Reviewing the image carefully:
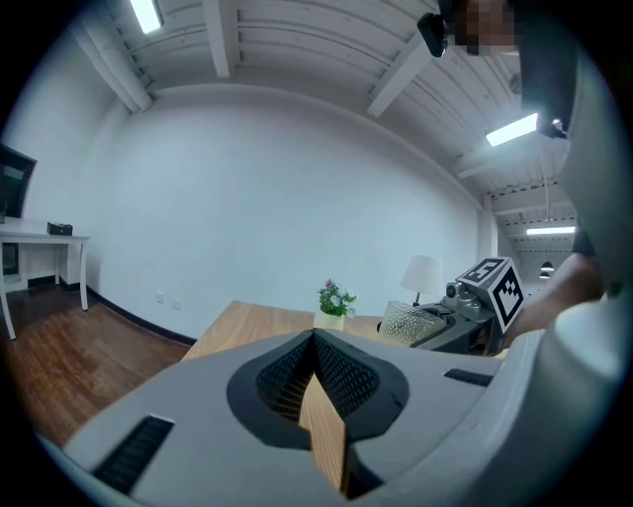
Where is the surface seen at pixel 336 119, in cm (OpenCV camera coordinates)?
(19.8, -125.5, 115.9)

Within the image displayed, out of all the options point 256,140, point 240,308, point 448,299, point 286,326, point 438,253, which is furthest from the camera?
point 438,253

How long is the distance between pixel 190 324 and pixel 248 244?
2.870 feet

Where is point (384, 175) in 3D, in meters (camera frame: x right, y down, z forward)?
(0.657, -0.715, 1.283)

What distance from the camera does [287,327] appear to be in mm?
467

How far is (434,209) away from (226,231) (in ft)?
7.018

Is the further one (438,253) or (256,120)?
(438,253)

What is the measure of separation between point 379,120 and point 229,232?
1.725m

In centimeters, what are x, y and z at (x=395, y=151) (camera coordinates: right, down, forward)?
(84.0, -105.2, 131.1)

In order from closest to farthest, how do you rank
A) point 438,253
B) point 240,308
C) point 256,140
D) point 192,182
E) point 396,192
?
point 240,308 → point 192,182 → point 256,140 → point 396,192 → point 438,253

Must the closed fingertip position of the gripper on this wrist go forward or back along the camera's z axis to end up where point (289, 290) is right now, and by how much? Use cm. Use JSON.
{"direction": "forward", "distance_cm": 102.3}

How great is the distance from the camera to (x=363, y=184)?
123.7 centimetres

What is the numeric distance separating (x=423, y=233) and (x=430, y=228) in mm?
143

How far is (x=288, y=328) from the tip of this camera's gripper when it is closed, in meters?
0.422

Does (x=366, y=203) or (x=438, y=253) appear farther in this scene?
(x=438, y=253)

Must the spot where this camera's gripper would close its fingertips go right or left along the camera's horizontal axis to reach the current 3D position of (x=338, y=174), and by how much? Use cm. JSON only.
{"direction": "right", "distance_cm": 18.4}

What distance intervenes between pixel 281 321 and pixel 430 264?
0.615m

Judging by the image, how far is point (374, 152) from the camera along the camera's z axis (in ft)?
4.116

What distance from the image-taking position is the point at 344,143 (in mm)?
1185

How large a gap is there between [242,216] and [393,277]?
1426 mm

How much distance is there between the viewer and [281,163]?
108.2 cm

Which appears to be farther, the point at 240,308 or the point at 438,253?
the point at 438,253

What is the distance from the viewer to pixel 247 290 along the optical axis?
3.514 ft

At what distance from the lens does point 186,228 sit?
0.937m

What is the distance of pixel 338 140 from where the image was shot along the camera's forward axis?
1173 millimetres

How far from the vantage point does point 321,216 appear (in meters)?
1.167

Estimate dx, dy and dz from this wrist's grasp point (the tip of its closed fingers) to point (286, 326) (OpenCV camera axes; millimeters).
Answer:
(-110, 210, 364)
